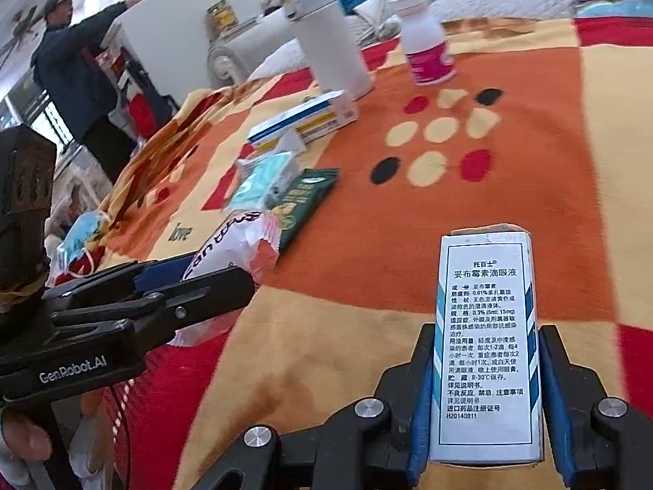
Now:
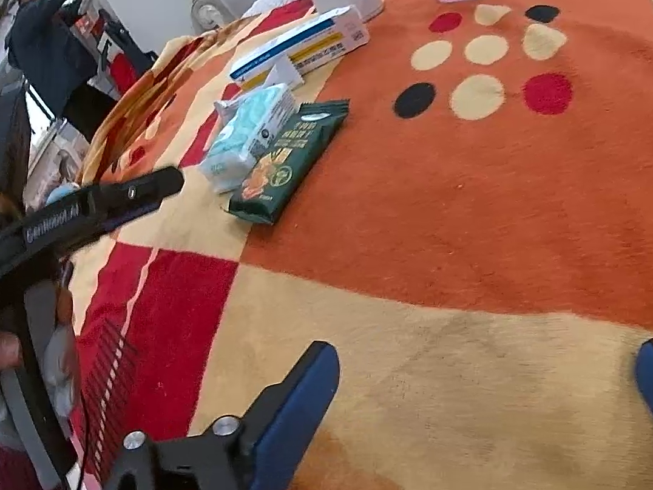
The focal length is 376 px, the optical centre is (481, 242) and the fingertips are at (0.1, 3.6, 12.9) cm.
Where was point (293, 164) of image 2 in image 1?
[296, 214]
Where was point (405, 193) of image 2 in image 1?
[370, 237]
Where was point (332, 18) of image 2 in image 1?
[329, 100]
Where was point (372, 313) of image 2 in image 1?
[341, 314]
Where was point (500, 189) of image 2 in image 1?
[431, 234]
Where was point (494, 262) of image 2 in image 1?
[420, 280]
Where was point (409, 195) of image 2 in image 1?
[372, 238]
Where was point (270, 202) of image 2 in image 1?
[278, 241]
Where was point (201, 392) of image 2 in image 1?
[216, 373]
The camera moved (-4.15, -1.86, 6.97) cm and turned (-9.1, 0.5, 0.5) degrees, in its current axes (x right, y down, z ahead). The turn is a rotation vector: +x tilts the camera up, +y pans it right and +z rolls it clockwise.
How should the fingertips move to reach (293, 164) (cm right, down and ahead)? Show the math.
In image 1: (296, 214)
Lens distortion: too large to triangulate
Depth ≈ 19.3 cm
Right of the camera ≈ -10.8 cm
Down from the camera ≈ -4.5 cm
Offset = (right, down, depth) − fingertips = (-10.8, -4.5, 19.3) − (0.1, 3.6, 12.9) = (-10.9, -8.1, 6.4) cm
If I closed now, would that point be between the fingertips? no
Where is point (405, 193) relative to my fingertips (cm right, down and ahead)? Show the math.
In image 1: (370, 237)
Lens distortion: too large to triangulate
Depth ≈ 17.2 cm
Right of the camera = (x − centre x) × depth / focal length = (405 − 481) × 17.2 / 376 = -3.5 cm
Down from the camera = (y − centre y) × depth / focal length = (193 − 242) × 17.2 / 376 = -2.2 cm
Offset = (right, down, depth) − fingertips = (-3.5, -2.2, 17.2) − (0.1, 3.6, 12.9) = (-3.6, -5.8, 4.3) cm
If I closed now, would that point be between the fingertips? no
